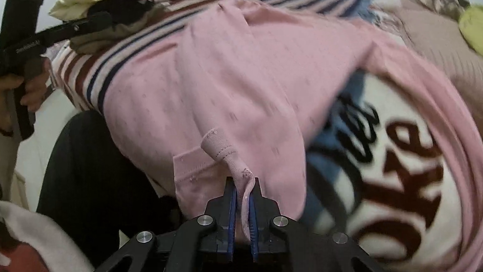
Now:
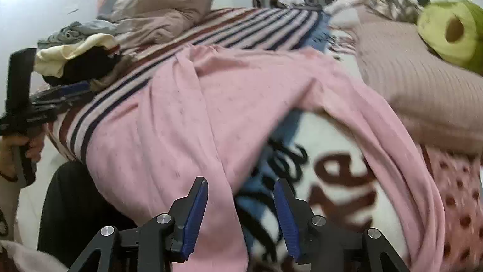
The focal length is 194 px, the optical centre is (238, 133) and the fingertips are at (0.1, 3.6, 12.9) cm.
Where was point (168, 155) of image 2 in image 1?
[219, 94]
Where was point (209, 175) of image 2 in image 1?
[277, 119]
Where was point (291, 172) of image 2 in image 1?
[365, 131]
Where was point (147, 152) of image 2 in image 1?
[191, 89]
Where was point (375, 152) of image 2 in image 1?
[441, 126]
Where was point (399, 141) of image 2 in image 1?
[463, 118]
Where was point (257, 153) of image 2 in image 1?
[330, 104]
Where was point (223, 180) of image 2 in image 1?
[295, 127]
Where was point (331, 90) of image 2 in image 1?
[391, 59]
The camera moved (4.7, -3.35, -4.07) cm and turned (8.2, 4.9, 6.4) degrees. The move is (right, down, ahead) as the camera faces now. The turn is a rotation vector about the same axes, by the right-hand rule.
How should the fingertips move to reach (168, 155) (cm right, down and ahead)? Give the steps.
Same point in image 1: (219, 94)
Lens distortion: too large to triangulate
Estimated depth ≈ 21.1 cm
Right of the camera ≈ -8.1 cm
Down from the camera ≈ 2.5 cm
Offset = (right, down, depth) - fingertips = (-8.1, 2.5, 21.1) - (0.1, 3.6, 12.9) = (-8.2, -1.1, 8.2) cm
Between the fingers? no
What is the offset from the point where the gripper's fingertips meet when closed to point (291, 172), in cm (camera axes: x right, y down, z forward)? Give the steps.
Same point in image 1: (365, 131)
Lens distortion: too large to triangulate
Estimated depth ≈ 19.9 cm
Right of the camera ≈ 5.6 cm
Down from the camera ≈ 4.1 cm
Offset = (right, down, depth) - fingertips = (5.6, 4.1, 19.9) - (0.1, 3.6, 12.9) = (5.5, 0.5, 7.0) cm
Between the fingers? no
